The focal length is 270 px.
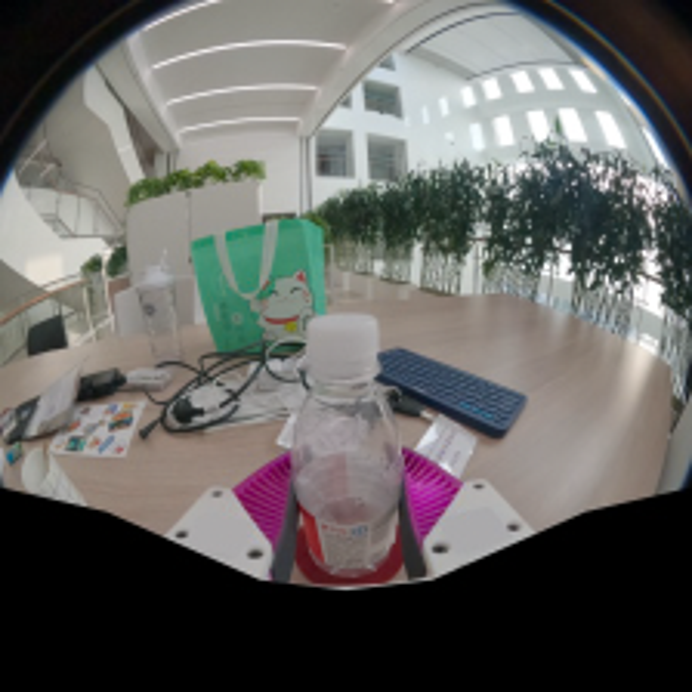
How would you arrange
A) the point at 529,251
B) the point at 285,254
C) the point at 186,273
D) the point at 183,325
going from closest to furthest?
the point at 285,254, the point at 183,325, the point at 529,251, the point at 186,273

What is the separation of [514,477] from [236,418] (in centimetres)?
34.0

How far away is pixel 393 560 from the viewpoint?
145mm

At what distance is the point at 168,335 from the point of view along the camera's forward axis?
45.1 cm

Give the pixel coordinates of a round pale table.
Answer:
(573,418)

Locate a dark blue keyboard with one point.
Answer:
(452,387)

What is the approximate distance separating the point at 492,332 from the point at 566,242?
1889 mm

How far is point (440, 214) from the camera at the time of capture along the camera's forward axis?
2.539 meters

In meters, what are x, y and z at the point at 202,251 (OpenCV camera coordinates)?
(-0.289, -0.184, 0.458)

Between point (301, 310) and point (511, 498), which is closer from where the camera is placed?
point (511, 498)

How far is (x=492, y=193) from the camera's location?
78.52 inches

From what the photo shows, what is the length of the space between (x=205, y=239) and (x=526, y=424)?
629 mm

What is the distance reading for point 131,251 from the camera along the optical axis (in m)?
2.037

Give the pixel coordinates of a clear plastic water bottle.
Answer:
(344, 458)

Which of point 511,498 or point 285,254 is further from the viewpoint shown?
point 285,254

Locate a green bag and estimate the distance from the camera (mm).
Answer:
(261, 273), 468 mm

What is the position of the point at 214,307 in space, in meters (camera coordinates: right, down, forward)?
(-0.265, -0.074, 0.488)

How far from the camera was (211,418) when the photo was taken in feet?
1.043

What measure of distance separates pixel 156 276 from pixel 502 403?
0.621 meters

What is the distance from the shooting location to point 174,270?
234.4cm

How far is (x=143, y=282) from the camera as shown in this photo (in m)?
0.394
